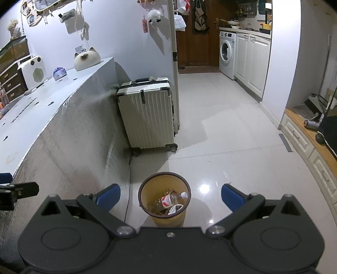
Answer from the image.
### Measured side to side, is the white suitcase at pixel (147, 113) larger than 0.2 m? Return a boolean.
true

### Between the white suitcase at pixel (147, 113) and the washing machine at pixel (227, 54), which is further from where the shot was taken?
It's the washing machine.

